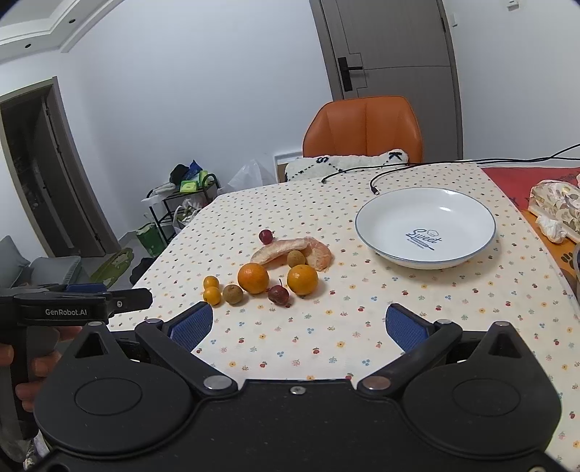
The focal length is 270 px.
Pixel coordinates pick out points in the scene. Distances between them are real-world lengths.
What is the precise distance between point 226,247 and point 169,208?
2.060 meters

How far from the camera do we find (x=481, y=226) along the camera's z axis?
31.5 centimetres

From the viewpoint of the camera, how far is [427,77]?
1.377 meters

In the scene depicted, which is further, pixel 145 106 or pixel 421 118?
pixel 145 106

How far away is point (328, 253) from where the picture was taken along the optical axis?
0.369 metres

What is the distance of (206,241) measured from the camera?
1.693 ft

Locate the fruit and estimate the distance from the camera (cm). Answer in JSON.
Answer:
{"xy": [253, 277], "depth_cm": 33.4}

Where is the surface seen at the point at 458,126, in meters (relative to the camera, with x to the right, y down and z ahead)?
(1.089, -0.769, 1.497)

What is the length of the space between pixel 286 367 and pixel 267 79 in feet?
5.913

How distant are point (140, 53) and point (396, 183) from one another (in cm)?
221.9

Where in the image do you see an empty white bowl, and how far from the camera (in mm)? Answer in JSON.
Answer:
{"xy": [424, 227], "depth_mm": 380}

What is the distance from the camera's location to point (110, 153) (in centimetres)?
204.0

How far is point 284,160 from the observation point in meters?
1.840

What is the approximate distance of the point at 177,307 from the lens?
0.361 metres

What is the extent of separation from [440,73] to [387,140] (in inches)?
40.63

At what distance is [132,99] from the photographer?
1.731 metres

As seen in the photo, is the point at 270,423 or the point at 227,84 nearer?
the point at 270,423

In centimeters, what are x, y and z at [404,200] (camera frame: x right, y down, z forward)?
(17.6, -6.6, 42.2)

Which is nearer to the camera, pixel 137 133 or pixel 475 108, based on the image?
pixel 475 108
